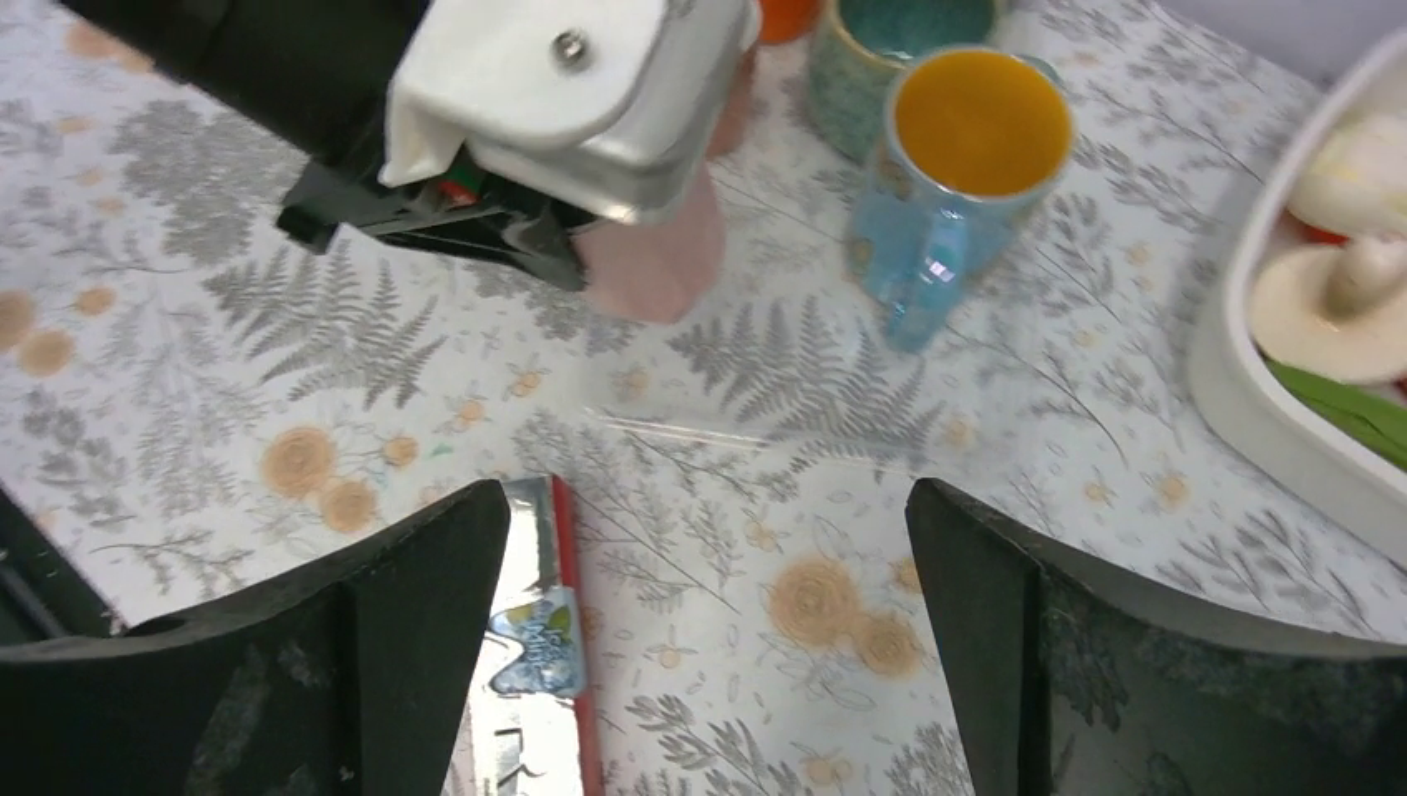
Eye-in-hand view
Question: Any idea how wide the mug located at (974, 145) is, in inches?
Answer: 3.0 in wide.

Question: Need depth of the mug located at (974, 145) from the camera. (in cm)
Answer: It's about 36.7 cm away.

